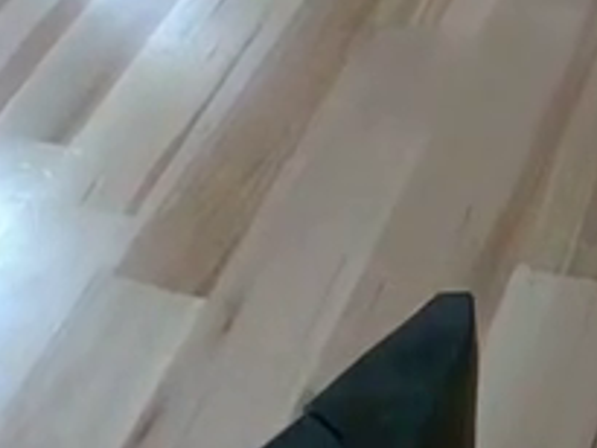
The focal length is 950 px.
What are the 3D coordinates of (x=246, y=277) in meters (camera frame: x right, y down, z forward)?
(-0.014, 0.016, 0.289)

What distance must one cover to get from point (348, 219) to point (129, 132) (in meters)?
0.102

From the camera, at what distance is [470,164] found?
11.07 inches

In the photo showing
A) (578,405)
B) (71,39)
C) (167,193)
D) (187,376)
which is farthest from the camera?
(71,39)

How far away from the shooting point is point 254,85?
341 millimetres

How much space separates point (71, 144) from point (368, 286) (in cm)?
14.1

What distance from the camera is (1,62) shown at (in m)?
0.409

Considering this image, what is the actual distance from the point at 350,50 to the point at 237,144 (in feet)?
0.170

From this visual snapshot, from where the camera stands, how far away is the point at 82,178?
34.5 cm

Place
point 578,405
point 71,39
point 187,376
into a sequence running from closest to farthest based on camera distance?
1. point 578,405
2. point 187,376
3. point 71,39

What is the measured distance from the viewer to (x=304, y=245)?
28.7cm

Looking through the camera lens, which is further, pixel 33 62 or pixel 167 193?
pixel 33 62

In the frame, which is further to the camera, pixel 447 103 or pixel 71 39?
pixel 71 39

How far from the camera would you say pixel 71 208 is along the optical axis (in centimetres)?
33.7

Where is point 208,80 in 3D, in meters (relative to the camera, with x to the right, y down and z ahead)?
(-0.031, -0.052, 0.352)

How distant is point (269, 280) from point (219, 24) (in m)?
0.129

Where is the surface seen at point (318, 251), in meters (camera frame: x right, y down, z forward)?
(0.007, 0.008, 0.285)

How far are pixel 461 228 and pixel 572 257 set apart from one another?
0.035m

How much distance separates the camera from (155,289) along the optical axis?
300 mm

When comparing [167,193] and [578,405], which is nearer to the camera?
[578,405]

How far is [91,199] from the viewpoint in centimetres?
33.6

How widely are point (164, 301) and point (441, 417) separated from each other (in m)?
0.226

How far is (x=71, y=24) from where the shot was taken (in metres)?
0.408
